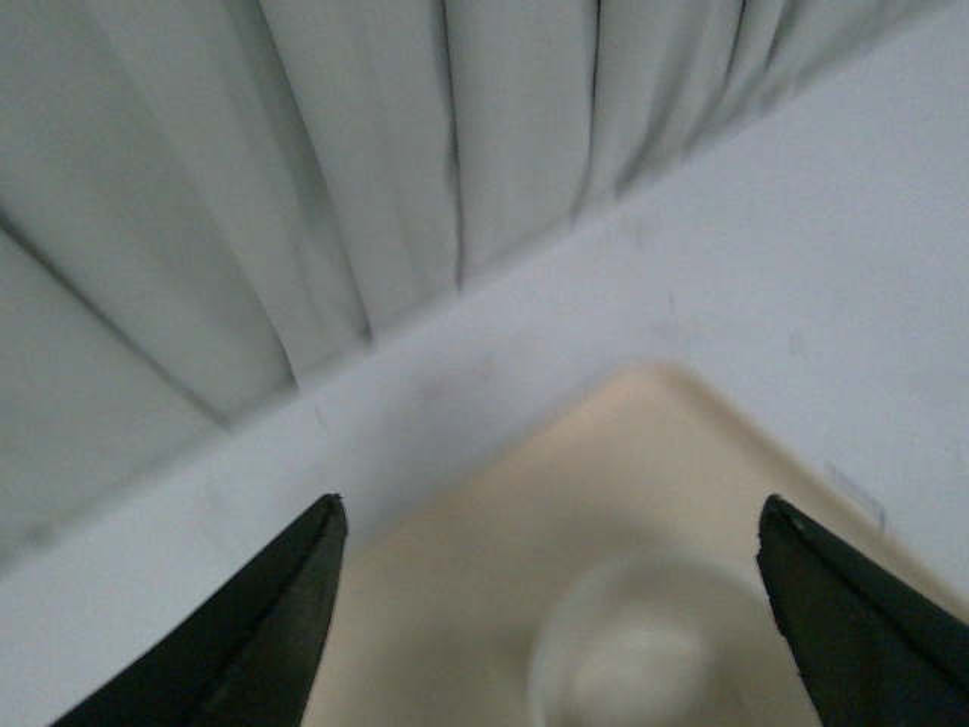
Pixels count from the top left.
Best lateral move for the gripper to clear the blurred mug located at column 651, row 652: left.
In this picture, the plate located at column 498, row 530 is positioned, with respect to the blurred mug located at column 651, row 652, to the left.
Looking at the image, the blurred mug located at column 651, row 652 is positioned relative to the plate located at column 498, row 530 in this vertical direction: down.
